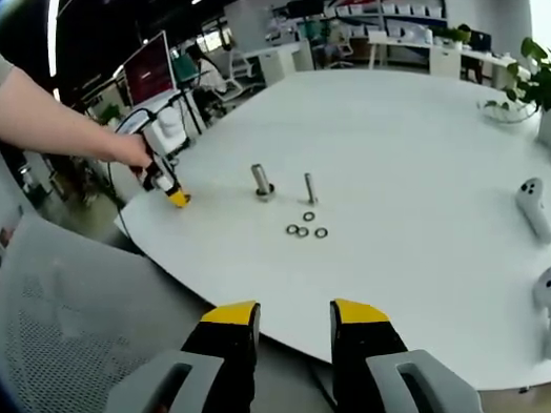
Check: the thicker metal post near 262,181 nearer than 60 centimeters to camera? Yes
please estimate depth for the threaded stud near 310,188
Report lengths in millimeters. 339 millimeters
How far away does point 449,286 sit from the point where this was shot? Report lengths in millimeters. 198 millimeters
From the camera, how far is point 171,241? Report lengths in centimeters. 39.5 centimeters
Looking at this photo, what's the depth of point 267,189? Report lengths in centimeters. 38.8 centimeters
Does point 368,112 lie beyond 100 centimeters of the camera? No
